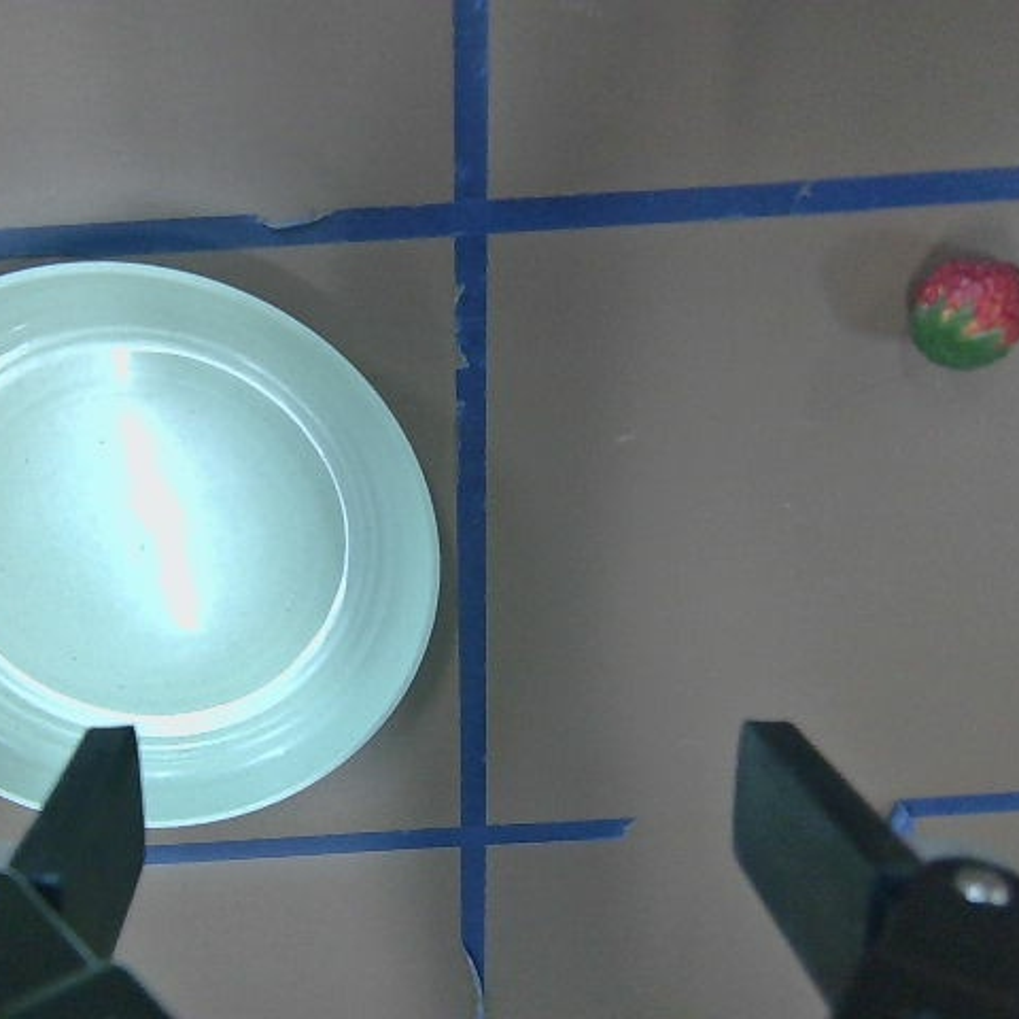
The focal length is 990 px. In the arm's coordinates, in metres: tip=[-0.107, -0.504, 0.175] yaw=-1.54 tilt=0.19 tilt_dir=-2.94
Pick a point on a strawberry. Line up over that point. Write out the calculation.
Strawberry: pixel (969, 313)
Going straight down, the gripper lands at: (395, 444)
Error right in the picture: about 0.165 m
Error up in the picture: about 0.036 m
Picture right, in the arm's axes = (cos(yaw), sin(yaw)) = (cos(-1.54), sin(-1.54)) = (0.031, -1.000)
Picture up, in the arm's axes = (-sin(yaw), cos(yaw)) = (1.000, 0.031)
Move = error right * picture right + error up * picture up = 0.165 * (0.031, -1.000) + 0.036 * (1.000, 0.031) = (0.041, -0.164) m
Target = tip + move = (-0.107, -0.504) + (0.041, -0.164) = (-0.066, -0.668) m
Length of the move = sqrt(0.041^2 + (-0.164)^2) = 0.169 m
Lined up before the move (within 0.02 m)? 0.169 >= 0.02, so no
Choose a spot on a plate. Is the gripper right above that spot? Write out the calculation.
Plate: pixel (391, 616)
Going straight down, the gripper lands at: (395, 444)
Error right in the picture: about -0.001 m
Error up in the picture: about -0.063 m
Picture right, in the arm's axes = (cos(yaw), sin(yaw)) = (cos(-1.54), sin(-1.54)) = (0.031, -1.000)
Picture up, in the arm's axes = (-sin(yaw), cos(yaw)) = (1.000, 0.031)
Move = error right * picture right + error up * picture up = -0.001 * (0.031, -1.000) + (-0.063) * (1.000, 0.031) = (-0.063, -0.001) m
Target = tip + move = (-0.107, -0.504) + (-0.063, -0.001) = (-0.170, -0.505) m
Length of the move = sqrt((-0.063)^2 + (-0.001)^2) = 0.063 m
Lined up (within 0.02 m)? 0.063 >= 0.02, so no
